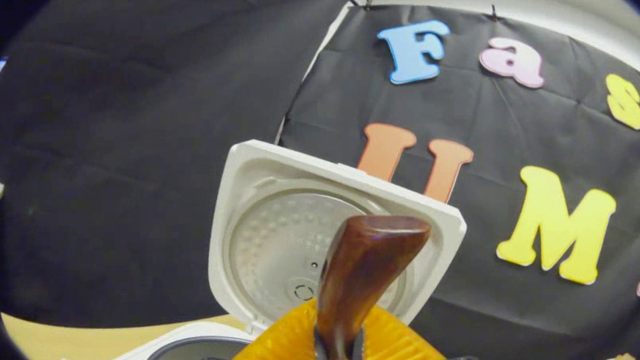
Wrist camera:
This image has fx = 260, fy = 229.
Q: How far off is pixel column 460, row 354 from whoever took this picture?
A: About 43.8cm
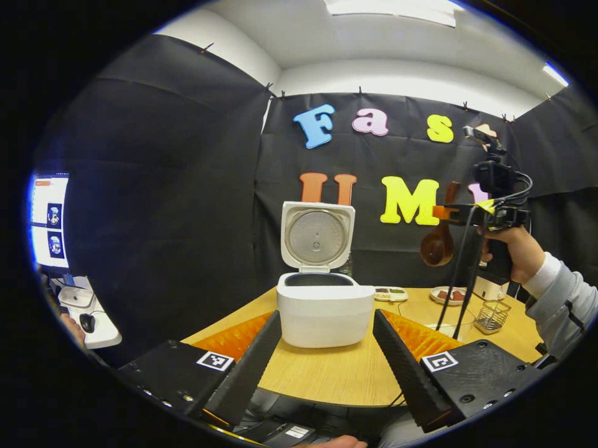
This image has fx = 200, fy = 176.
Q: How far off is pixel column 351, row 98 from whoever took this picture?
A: About 99.5cm
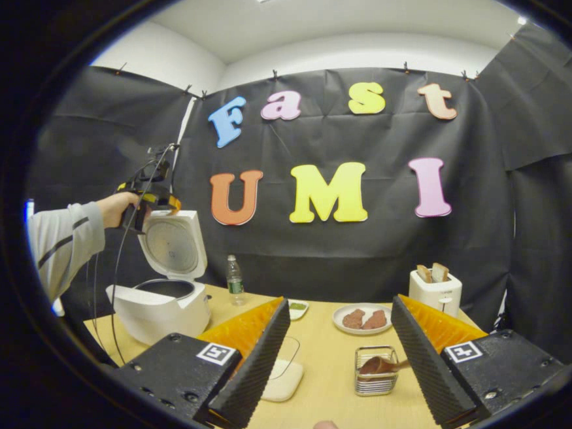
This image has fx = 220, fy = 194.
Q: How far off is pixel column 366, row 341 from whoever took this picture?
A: About 44.1cm
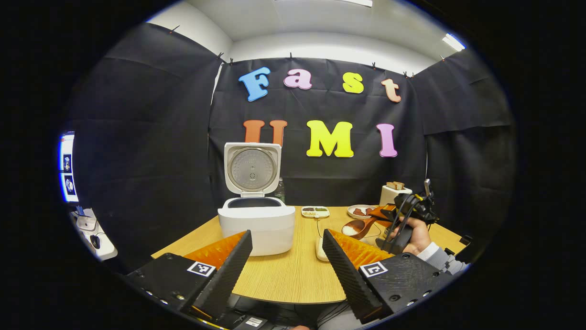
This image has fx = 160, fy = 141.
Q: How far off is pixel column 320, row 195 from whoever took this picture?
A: About 99.5cm
